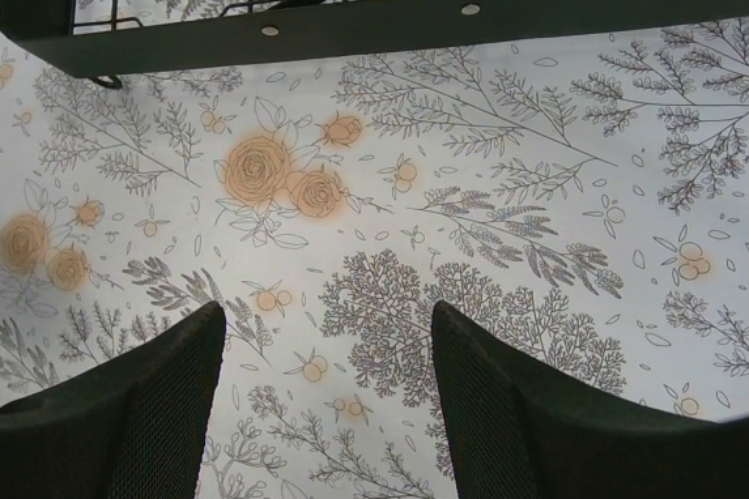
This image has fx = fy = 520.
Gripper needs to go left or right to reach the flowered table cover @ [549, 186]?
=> right
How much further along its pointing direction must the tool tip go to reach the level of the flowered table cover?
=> approximately 11.1 cm
